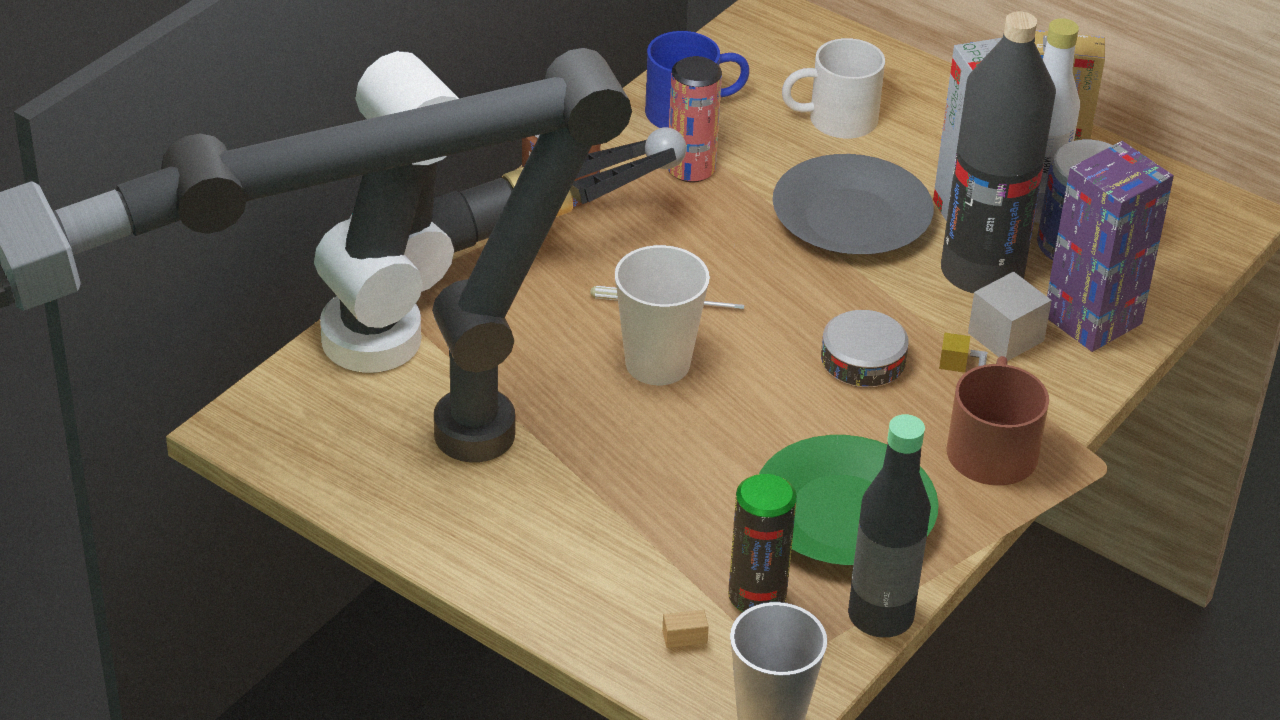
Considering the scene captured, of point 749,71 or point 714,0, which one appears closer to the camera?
point 749,71

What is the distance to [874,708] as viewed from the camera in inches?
120.70

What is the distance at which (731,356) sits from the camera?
259.2 centimetres

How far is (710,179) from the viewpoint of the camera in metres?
2.81

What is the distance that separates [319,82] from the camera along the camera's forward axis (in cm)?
264.9

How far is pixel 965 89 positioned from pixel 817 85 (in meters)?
0.31

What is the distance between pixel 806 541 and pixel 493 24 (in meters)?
0.79

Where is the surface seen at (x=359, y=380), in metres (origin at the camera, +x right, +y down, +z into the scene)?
(-0.275, 0.020, 2.549)

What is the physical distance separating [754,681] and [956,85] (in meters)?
0.79

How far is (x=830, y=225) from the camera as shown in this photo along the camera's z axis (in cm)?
274.6

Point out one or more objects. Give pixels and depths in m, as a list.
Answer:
- ball (665, 143): 2.648 m
- box (1107, 244): 2.527 m

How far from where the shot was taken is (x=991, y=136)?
100.19 inches

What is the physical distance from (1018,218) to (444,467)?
0.64 meters

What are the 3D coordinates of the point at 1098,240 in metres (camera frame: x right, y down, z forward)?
(0.448, -0.117, 2.535)

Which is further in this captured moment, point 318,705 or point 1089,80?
point 318,705

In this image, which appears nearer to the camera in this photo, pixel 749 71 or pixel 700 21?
pixel 749 71

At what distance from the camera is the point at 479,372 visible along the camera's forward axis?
2.41m

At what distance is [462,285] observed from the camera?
239.6 cm
